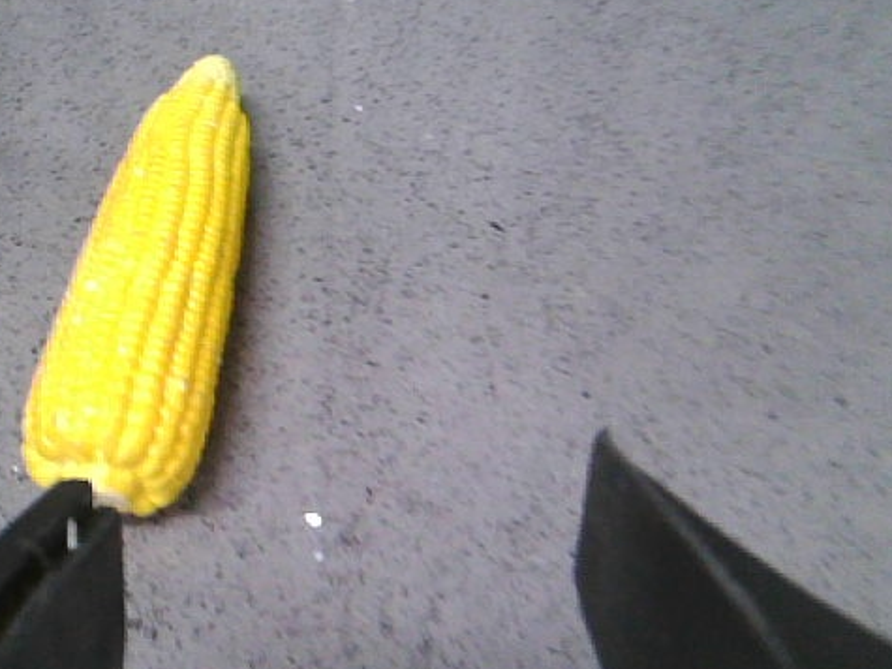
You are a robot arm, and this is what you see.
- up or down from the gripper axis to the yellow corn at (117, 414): down
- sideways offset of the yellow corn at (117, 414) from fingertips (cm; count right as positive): -5.9
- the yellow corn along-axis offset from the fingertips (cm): 11.9
